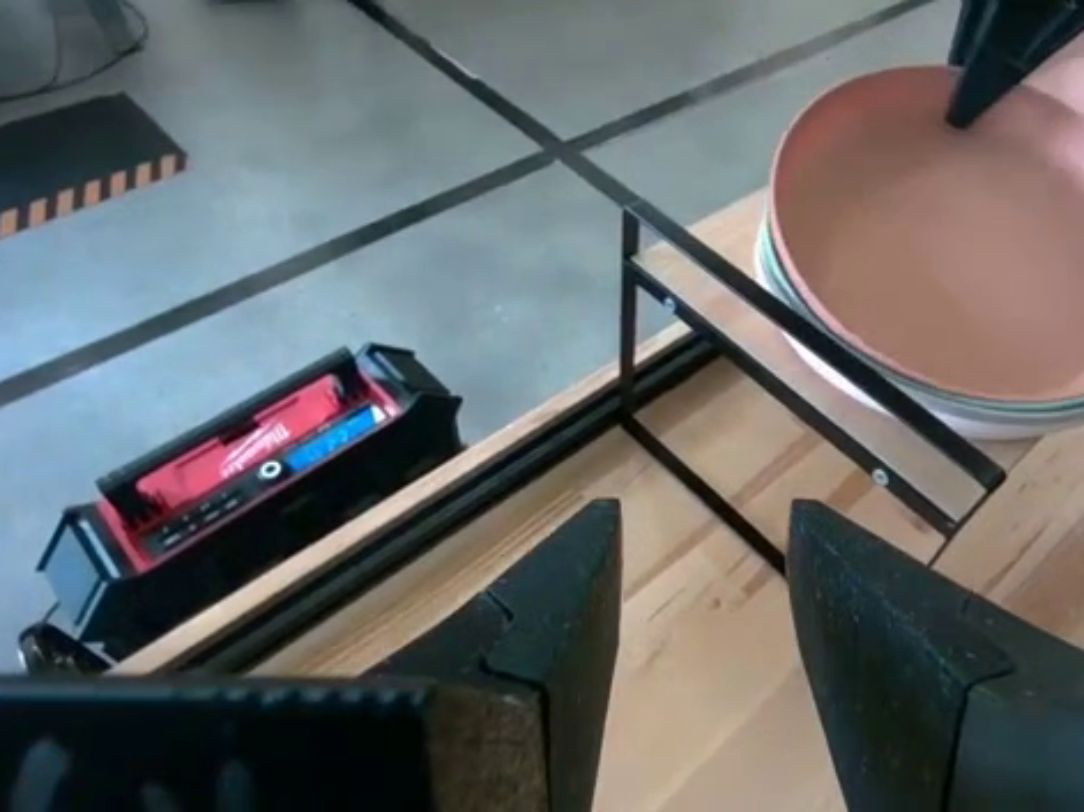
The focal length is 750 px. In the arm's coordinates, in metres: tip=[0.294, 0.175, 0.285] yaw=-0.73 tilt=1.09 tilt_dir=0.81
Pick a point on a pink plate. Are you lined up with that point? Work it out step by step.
Pink plate: pixel (976, 244)
Spot straight below the gripper: below the image
Offset right in the image ≈ 0.158 m
Offset up in the image ≈ 0.243 m
Image right, in the arm's axes = (cos(yaw), sin(yaw)) = (cos(-0.73), sin(-0.73)) = (0.745, -0.667)
Image up, in the arm's axes = (-sin(yaw), cos(yaw)) = (0.667, 0.745)
Move = offset right * image right + offset up * image up = 0.158 * (0.745, -0.667) + 0.243 * (0.667, 0.745) = (0.280, 0.076) m
Goal = tip + move = (0.294, 0.175) + (0.280, 0.076) = (0.574, 0.251) m
Length of the move = sqrt(0.280^2 + 0.076^2) = 0.290 m
Lined up (within 0.02 m)? 0.290 >= 0.02, so no
